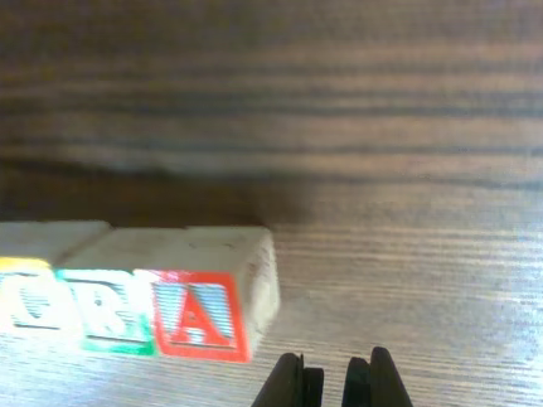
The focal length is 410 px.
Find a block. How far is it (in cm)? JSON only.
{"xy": [202, 269], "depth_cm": 11.1}
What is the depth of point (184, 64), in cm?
11.9
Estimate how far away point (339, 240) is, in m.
0.13
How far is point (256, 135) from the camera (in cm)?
12.3
